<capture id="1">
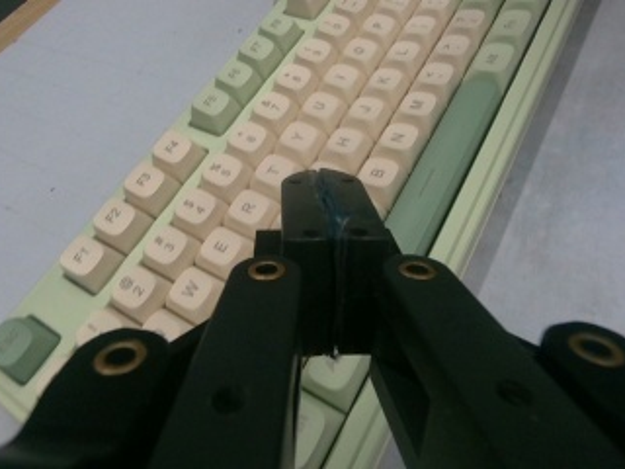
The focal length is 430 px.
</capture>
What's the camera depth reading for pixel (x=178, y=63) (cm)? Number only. 27.5
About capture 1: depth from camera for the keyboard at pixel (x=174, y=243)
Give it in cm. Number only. 15.6
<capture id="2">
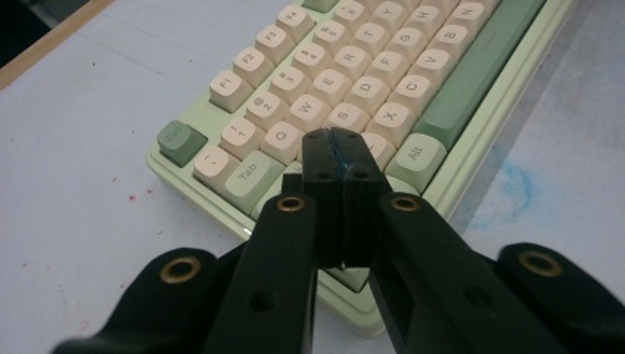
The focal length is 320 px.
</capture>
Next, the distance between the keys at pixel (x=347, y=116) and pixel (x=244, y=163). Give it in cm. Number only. 5.1
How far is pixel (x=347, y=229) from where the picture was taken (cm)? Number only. 8.9
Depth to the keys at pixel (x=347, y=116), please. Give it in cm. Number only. 14.7
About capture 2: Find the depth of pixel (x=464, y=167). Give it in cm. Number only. 13.3
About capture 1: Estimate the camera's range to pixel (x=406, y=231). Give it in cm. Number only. 14.7
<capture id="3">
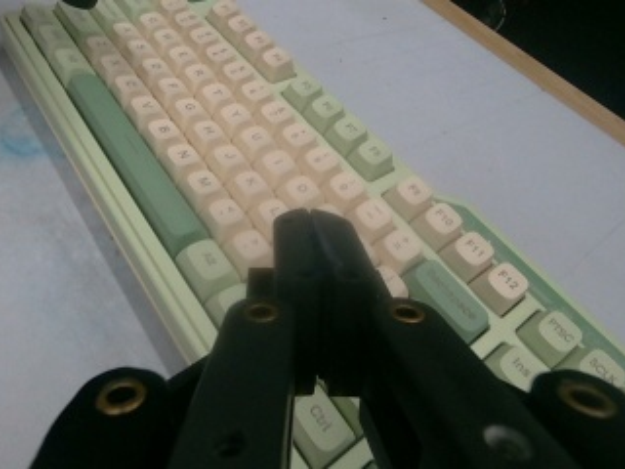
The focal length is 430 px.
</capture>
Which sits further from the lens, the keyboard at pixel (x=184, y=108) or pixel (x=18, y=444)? keyboard at pixel (x=184, y=108)
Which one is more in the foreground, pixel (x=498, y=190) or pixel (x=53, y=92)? pixel (x=53, y=92)
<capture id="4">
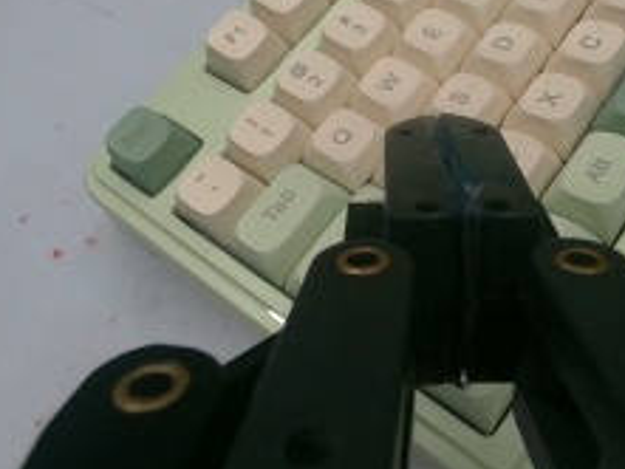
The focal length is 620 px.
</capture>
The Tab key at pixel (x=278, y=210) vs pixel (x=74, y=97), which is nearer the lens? Tab key at pixel (x=278, y=210)
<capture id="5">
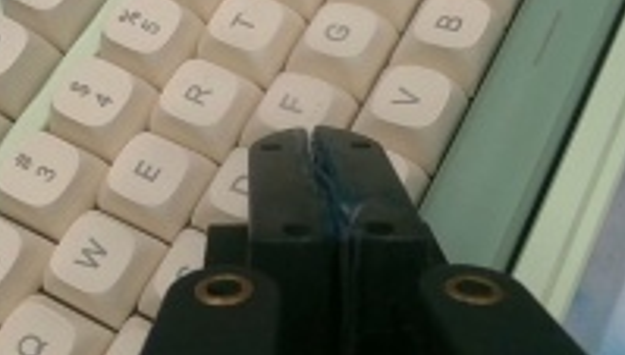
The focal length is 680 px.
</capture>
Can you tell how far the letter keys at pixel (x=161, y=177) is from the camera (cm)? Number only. 12.6
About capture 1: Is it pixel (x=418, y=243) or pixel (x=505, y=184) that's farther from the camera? pixel (x=505, y=184)
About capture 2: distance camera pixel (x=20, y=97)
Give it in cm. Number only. 28.4
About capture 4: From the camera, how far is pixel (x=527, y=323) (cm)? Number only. 8.1
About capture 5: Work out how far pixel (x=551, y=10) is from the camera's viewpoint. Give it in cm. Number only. 13.5
